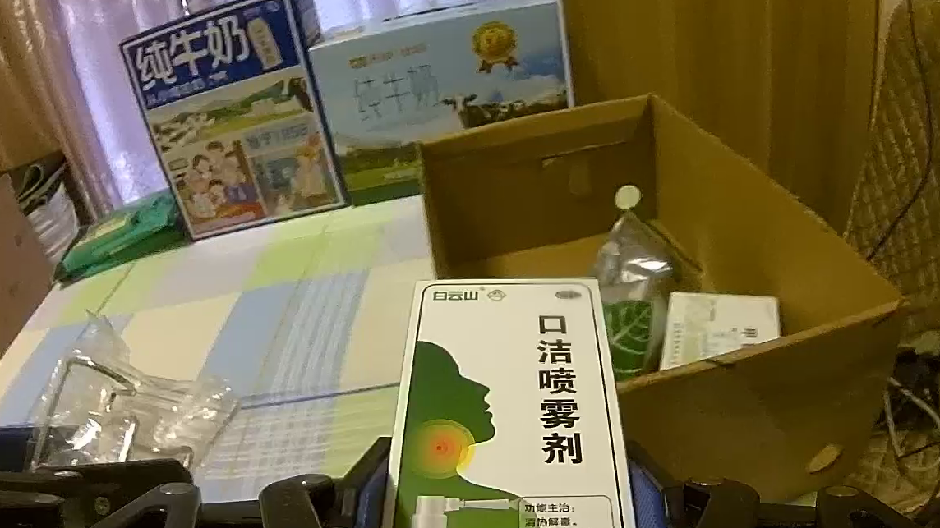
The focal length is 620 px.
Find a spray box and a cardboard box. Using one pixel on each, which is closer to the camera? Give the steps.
Spray box: pixel (510, 521), depth ≈ 11.5 cm
Cardboard box: pixel (406, 80), depth ≈ 63.6 cm
Compare the depths: 11.5 < 63.6
Answer: spray box
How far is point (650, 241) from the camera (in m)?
0.455
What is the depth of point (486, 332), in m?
0.153
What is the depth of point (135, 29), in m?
1.338
